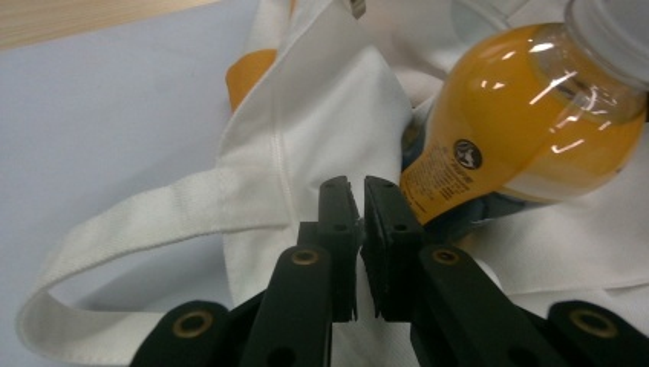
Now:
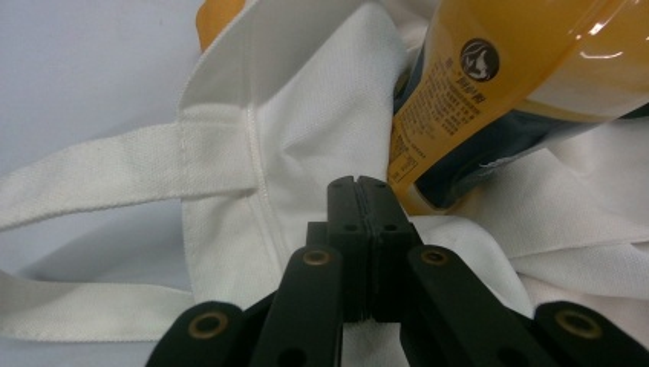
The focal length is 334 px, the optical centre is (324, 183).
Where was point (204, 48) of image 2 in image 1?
[236, 102]
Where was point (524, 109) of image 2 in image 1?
[502, 192]
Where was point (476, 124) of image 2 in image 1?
[466, 196]
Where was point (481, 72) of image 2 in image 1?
[469, 163]
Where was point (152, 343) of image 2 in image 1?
hidden
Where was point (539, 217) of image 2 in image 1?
[522, 262]
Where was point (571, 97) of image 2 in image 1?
[536, 187]
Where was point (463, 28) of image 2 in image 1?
[455, 128]
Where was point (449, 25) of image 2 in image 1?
[445, 122]
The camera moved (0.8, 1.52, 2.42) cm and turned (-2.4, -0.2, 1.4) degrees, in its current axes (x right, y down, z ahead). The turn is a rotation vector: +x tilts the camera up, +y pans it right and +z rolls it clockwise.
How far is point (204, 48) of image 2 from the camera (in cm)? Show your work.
Same point in image 1: (236, 102)
Lens distortion: small
Corrected for the turn = (236, 102) rotated by (2.4, 0.2, -1.4) degrees = (234, 89)
Parallax in y = 89 - 48 = 41 px
Pixels from centre = 89 - 183 = -94 px
Depth = (focal length × move down - pixels from centre × move ahead) / parallax = (334 × 1.52 - (-94) × 2.42) / 41 = (507.68 - (-227.48)) / 41 = 735.16 / 41 = 17.9 cm
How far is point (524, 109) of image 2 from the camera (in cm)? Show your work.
Same point in image 1: (502, 192)
Lens distortion: small
Corrected for the turn = (502, 192) rotated by (2.4, 0.2, -1.4) degrees = (503, 174)
Parallax in y = 174 - 109 = 65 px
Pixels from centre = 174 - 183 = -9 px
Depth = (focal length × move down - pixels from centre × move ahead) / parallax = (334 × 1.52 - (-9) × 2.42) / 65 = (507.68 - (-21.78)) / 65 = 529.46 / 65 = 8.1 cm
